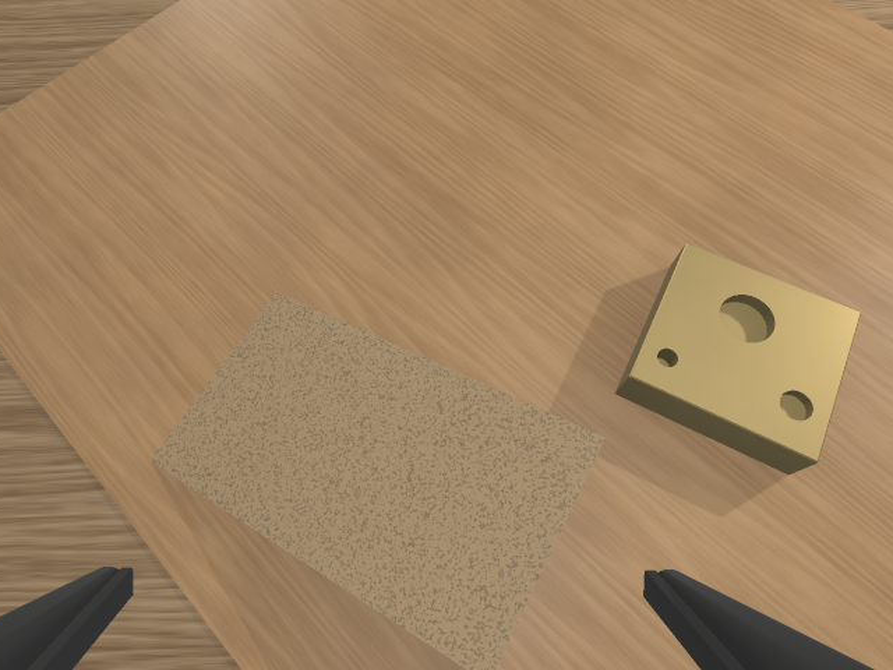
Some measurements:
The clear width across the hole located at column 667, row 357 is 7 mm.
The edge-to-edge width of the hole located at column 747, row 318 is 19 mm.
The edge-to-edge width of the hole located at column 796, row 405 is 11 mm.
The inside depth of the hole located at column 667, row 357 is 9 mm.
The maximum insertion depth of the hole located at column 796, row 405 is 4 mm.
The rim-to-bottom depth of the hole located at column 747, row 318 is 6 mm.
